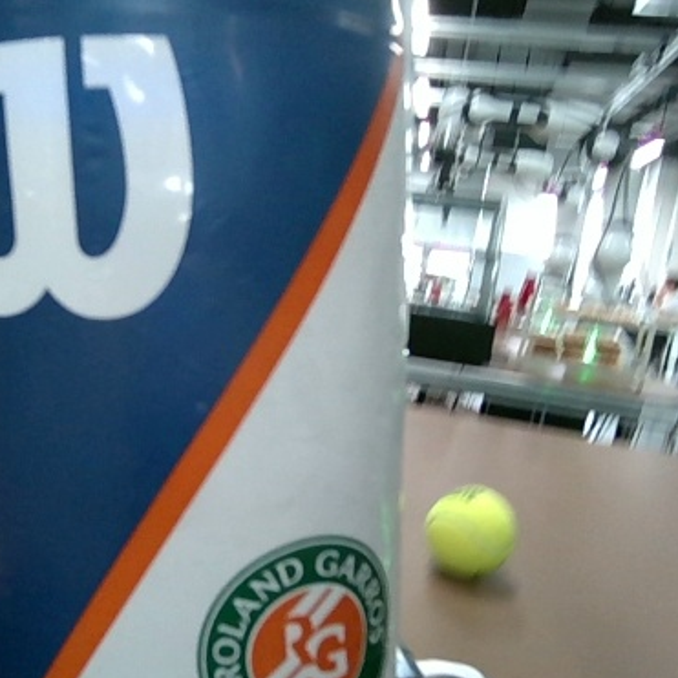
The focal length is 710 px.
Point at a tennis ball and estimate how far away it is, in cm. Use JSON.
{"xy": [472, 529], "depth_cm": 53.3}
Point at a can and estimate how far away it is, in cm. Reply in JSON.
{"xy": [167, 123], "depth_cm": 6.9}
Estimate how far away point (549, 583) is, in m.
0.556
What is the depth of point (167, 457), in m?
0.075
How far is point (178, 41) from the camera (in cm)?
6.7
